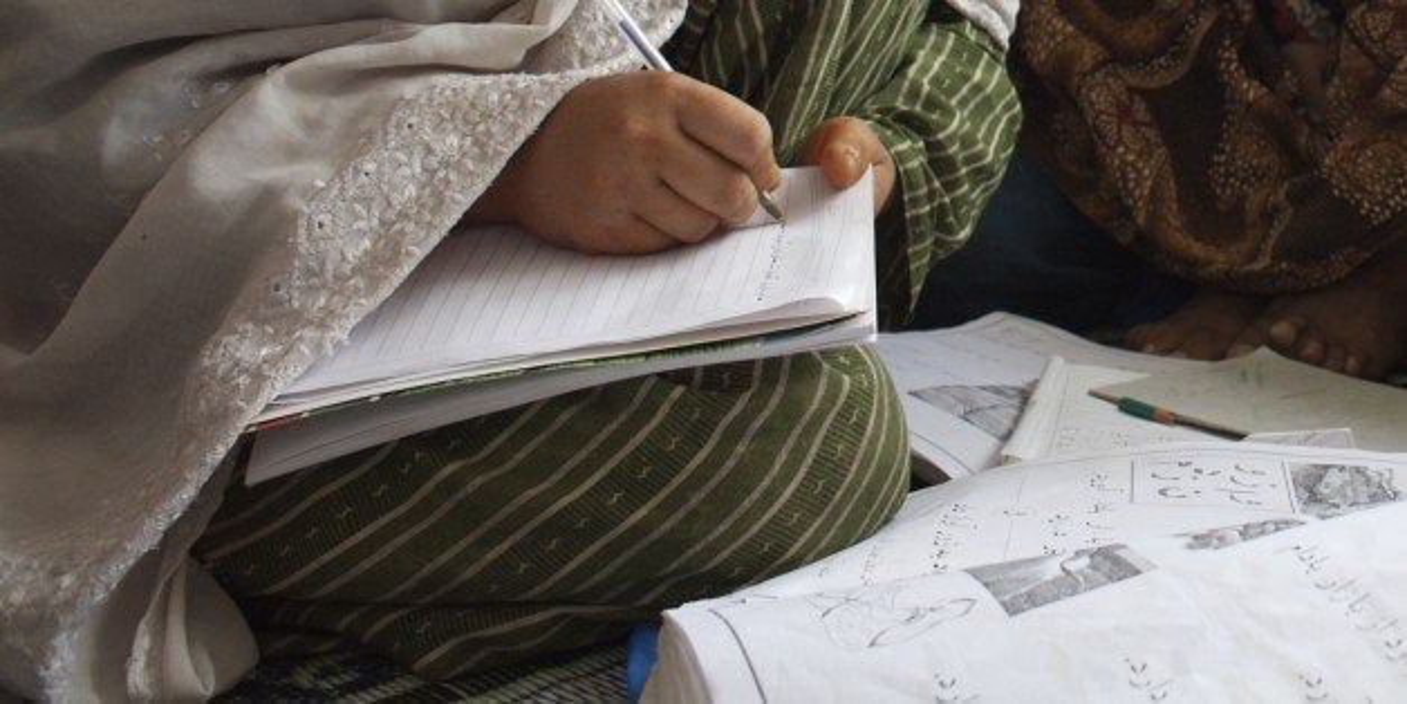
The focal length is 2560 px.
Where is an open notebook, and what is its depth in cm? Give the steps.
Location: (579, 321)
Opposite edges: (256, 420), (870, 245)
Size in pixels = √((870 − 256)² + (420 − 245)²) = 638 px
Real size ≈ 29.0 cm
Distance from the camera = focal length × real size ÷ size in pixels = 2560 × 29.0 ÷ 638 = 116.4 cm
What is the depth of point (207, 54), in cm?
124.7
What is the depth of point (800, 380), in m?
1.256
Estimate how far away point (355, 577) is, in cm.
125.1
